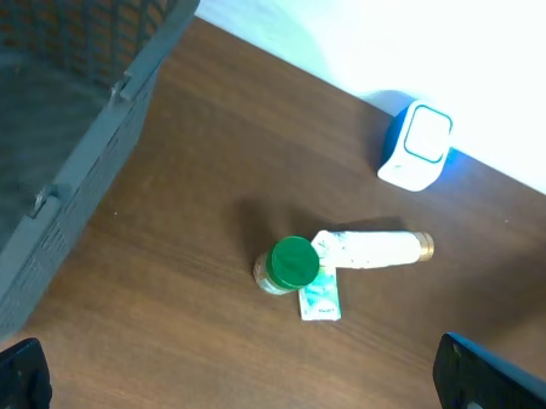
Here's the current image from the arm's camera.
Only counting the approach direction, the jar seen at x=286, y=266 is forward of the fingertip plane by 353 mm.
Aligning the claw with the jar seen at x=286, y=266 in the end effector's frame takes 53 mm right and 201 mm down.
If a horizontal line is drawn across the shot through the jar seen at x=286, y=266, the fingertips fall below it.
